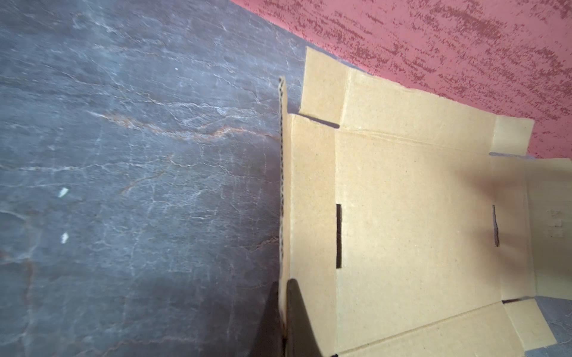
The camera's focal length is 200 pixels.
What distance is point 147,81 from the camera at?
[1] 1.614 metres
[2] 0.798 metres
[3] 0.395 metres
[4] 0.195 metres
4

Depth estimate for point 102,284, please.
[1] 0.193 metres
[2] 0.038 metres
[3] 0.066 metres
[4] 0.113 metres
4

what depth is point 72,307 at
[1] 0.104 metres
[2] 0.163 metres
1

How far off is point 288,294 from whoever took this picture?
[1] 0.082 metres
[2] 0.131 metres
1

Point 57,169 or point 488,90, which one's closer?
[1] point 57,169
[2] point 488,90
1

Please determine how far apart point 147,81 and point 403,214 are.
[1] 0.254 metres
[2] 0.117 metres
1

